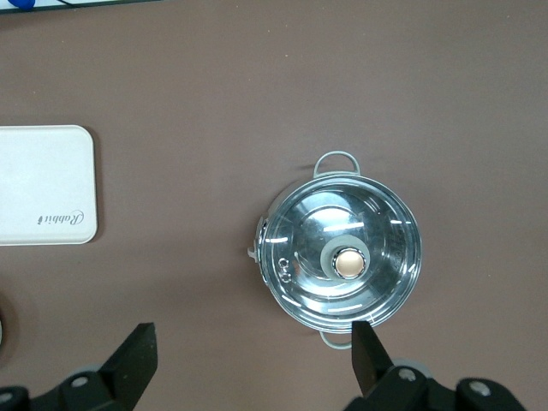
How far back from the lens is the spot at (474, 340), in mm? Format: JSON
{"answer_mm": 645}
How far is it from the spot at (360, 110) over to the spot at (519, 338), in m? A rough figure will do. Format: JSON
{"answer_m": 0.54}
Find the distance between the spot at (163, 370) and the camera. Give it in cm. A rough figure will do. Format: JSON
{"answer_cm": 64}
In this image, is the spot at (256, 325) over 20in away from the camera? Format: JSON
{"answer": true}
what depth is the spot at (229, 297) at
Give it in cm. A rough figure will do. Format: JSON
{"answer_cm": 64}
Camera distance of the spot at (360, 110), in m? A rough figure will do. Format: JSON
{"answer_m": 0.62}
